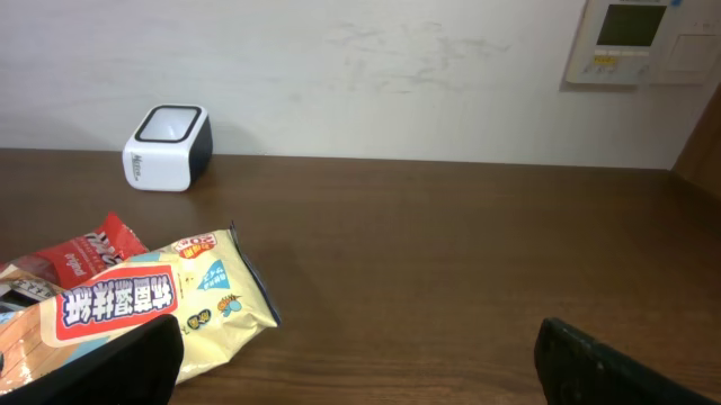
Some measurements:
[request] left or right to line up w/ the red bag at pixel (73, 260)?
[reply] left
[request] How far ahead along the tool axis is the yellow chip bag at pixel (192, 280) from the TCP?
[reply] 16.5 cm
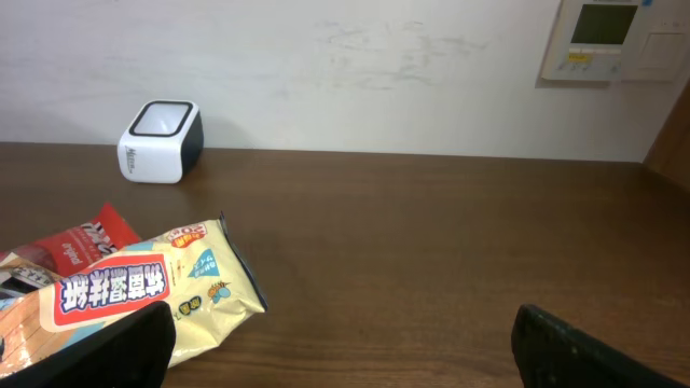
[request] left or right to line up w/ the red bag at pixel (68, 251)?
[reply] left
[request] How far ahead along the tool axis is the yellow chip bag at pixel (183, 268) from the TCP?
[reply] 16.5 cm
